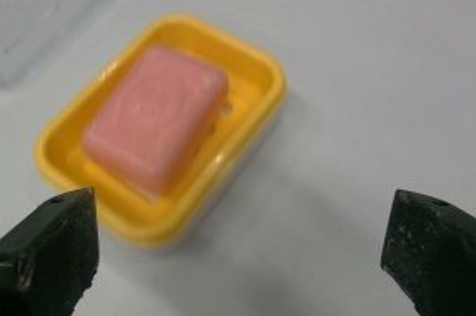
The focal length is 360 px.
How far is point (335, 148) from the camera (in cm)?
22.1
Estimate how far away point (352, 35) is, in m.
0.254
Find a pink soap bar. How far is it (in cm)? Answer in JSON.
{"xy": [147, 130], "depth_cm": 18.2}
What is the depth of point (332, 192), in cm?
21.0
